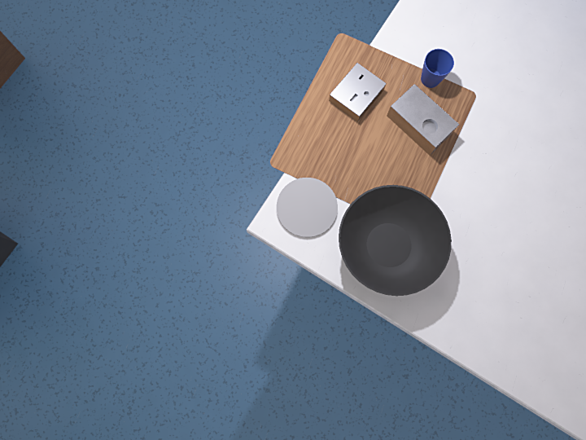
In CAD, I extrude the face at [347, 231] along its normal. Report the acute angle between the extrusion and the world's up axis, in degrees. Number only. 56
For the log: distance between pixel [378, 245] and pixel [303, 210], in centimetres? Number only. 13.7
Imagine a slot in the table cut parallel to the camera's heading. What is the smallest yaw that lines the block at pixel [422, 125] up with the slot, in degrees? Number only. 46
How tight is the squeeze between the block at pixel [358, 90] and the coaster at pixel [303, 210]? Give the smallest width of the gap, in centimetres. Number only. 12.7
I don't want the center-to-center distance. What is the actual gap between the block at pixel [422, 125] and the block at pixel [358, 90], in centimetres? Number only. 3.3
